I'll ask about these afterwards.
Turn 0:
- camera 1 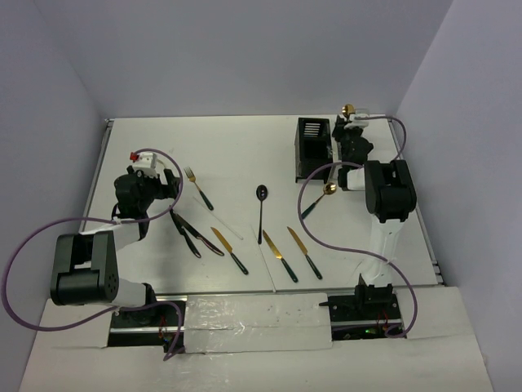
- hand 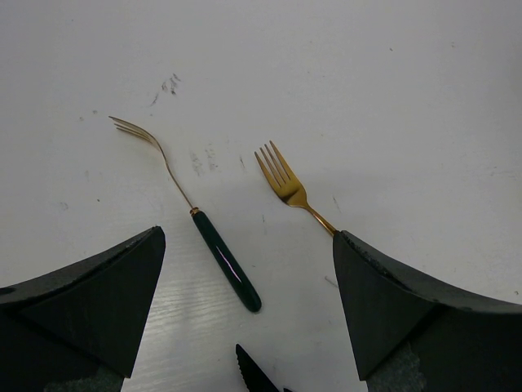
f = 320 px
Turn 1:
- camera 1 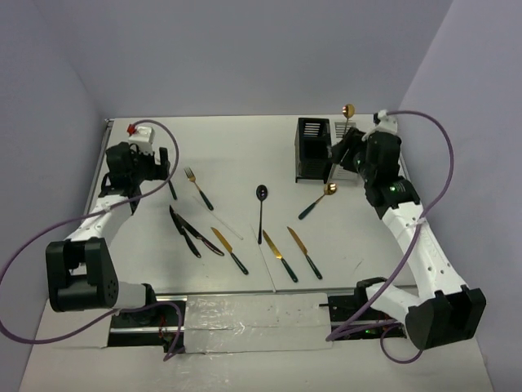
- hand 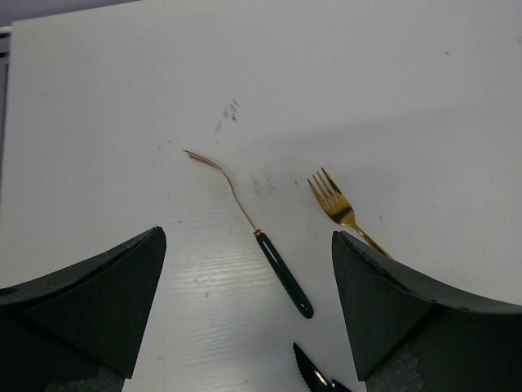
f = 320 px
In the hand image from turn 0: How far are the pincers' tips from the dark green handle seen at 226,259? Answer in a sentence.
From the end effector fingertips to the dark green handle seen at 226,259 it is 9 cm.

